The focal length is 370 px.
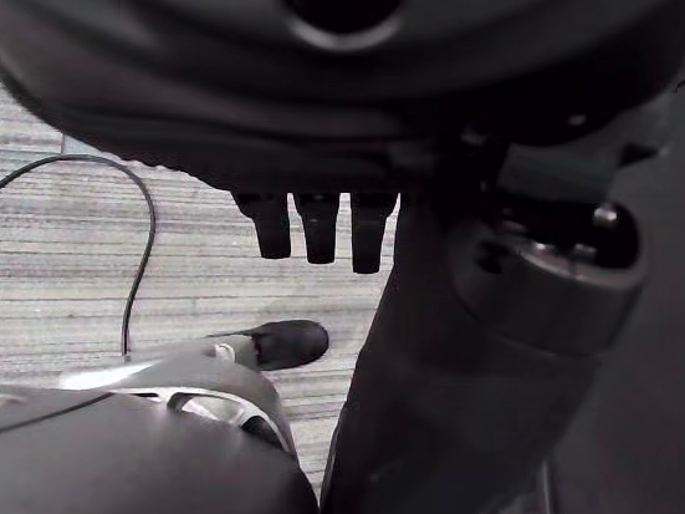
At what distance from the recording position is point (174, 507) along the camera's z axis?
0.07 metres

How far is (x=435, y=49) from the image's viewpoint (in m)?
0.04

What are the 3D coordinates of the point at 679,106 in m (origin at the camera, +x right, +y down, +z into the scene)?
(0.233, -0.104, 0.249)

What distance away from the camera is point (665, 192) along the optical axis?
256mm

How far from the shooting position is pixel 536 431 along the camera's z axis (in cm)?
6.3

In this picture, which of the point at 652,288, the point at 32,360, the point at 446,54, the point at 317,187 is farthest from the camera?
the point at 32,360

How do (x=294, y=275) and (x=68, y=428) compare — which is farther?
(x=294, y=275)

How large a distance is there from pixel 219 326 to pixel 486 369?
563mm

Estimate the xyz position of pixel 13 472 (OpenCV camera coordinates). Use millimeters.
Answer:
(-58, 38, 67)

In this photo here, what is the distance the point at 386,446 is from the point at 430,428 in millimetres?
13

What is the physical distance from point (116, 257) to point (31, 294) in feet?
0.38

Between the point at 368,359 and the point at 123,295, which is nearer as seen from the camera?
the point at 368,359

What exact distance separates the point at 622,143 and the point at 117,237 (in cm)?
64.1

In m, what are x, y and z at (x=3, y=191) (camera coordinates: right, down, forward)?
(-0.481, -0.093, 0.552)

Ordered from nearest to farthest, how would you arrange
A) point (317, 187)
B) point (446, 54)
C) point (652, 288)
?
1. point (446, 54)
2. point (317, 187)
3. point (652, 288)

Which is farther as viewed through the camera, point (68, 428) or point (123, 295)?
point (123, 295)

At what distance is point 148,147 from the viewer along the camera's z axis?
0.209 feet

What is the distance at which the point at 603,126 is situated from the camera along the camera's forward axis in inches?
1.88

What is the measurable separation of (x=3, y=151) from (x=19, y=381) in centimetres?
32.7

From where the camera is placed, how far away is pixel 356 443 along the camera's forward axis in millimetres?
83

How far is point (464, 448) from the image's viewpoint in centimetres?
6.8

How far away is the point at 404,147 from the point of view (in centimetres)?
5.7
